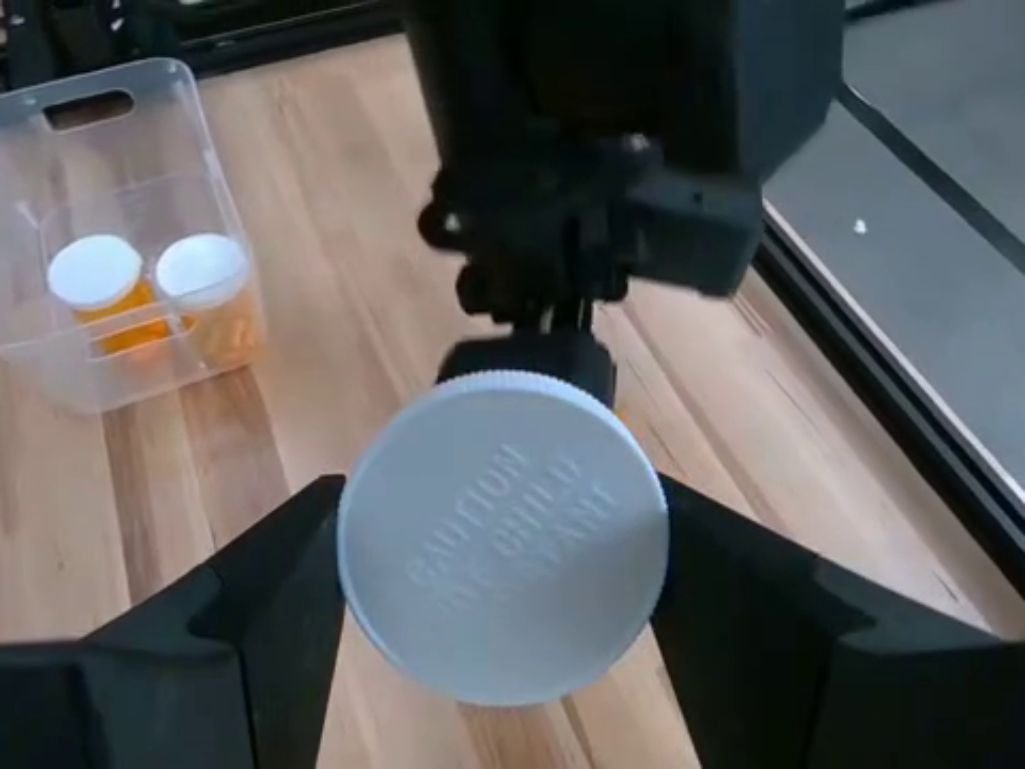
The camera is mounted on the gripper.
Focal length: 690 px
**Question:** Can I get the width of the round cap at <376, 560> in inches? Digits only.
**Answer:** 1.7

**Question:** How wide does the white-capped bottle at <502, 535> measure in inches? Digits only.
**Answer:** 1.8

**Question:** Estimate the distance from the camera to the round cap at <376, 560>. Use inches. Digits only.
**Answer:** 3.7

